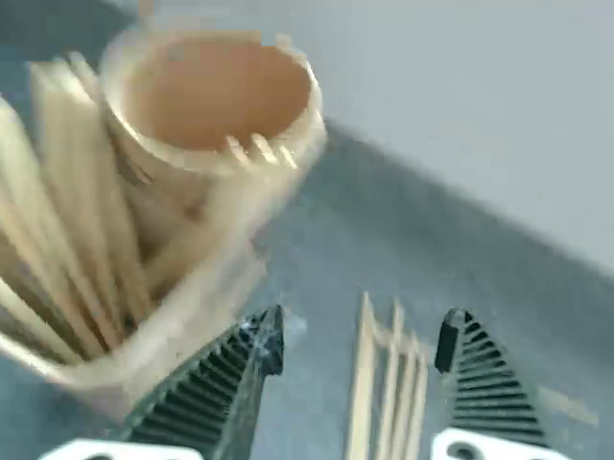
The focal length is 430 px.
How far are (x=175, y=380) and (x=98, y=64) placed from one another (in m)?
0.457

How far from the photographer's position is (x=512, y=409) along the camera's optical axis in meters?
0.084

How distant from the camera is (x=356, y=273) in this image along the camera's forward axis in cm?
36.2

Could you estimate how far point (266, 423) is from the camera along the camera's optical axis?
28.5cm

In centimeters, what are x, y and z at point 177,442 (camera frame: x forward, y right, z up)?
(7.8, -2.5, -3.8)

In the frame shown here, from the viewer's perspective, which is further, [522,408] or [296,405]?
[296,405]

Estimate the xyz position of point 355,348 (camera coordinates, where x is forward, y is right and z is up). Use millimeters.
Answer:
(326, 30, -89)

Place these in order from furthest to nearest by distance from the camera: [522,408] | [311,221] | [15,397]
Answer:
[311,221] > [15,397] > [522,408]

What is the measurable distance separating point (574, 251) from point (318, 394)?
0.299 m

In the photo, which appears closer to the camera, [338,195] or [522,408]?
[522,408]

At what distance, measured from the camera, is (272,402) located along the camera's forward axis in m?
0.288

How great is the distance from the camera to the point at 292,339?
0.318 metres

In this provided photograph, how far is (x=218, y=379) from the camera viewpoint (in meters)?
0.094

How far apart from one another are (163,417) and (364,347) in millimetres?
261

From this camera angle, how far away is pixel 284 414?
0.286m

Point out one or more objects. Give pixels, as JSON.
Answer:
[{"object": "cups", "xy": [212, 96]}]

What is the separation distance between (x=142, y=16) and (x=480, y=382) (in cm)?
53.9

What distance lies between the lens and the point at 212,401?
89 mm
